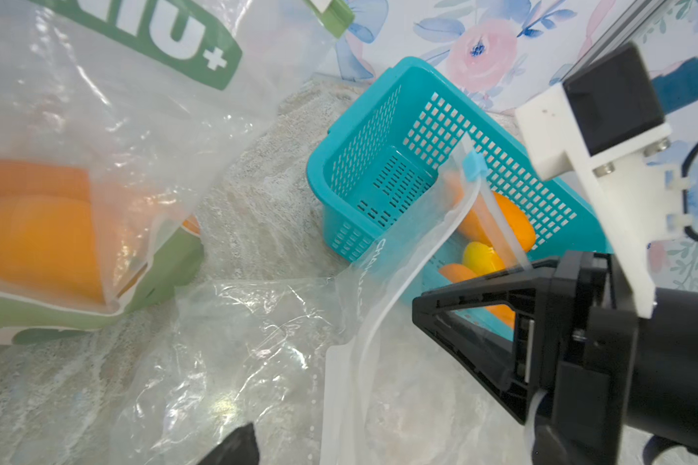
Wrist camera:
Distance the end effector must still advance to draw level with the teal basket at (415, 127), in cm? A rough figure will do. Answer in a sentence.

The gripper's remaining advance to be level with the teal basket at (415, 127) is 42 cm.

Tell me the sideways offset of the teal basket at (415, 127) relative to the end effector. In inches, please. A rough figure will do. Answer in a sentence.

I need to move sideways to line up with the teal basket at (415, 127), and the move is 1 in right.

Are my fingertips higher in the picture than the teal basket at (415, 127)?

No.

